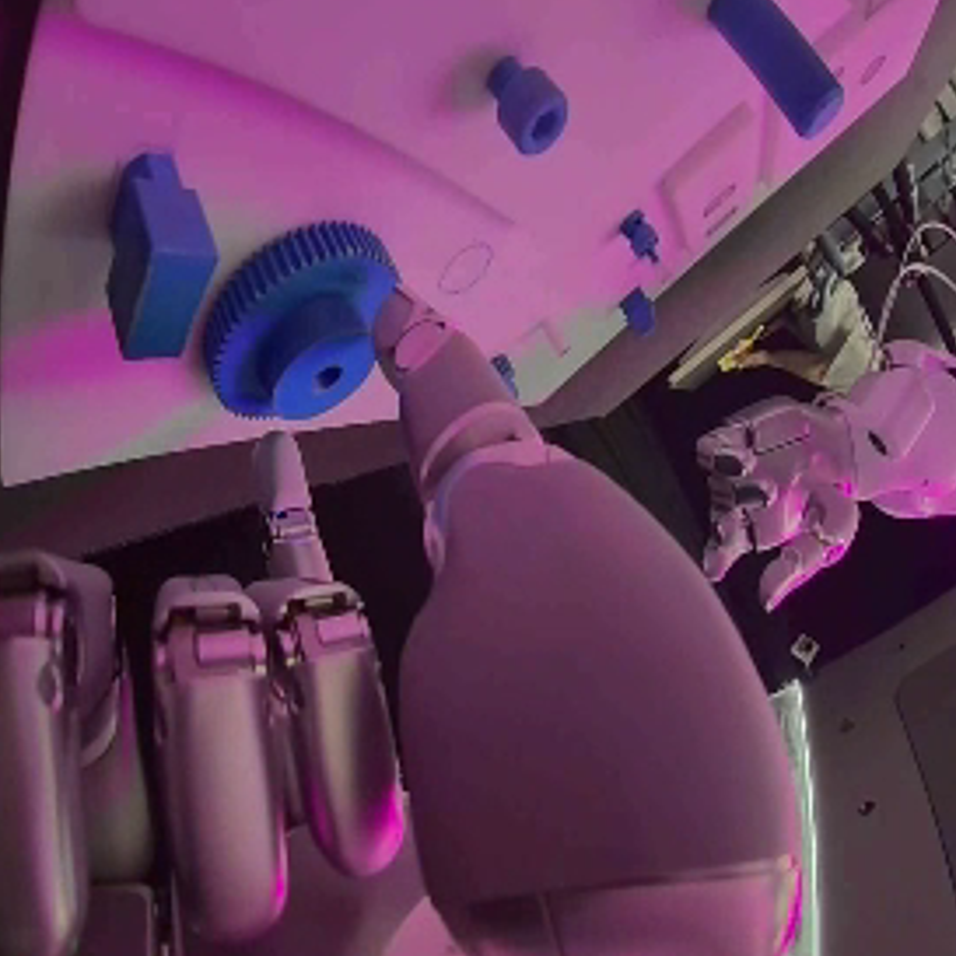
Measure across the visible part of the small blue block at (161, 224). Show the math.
Real span ≈ 3.2 cm
Edges: (161, 152), (161, 358)
Span in the image = 358 − 152 = 206 px
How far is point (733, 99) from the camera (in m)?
0.137
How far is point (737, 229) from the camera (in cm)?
28.4
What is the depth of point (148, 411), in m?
0.129
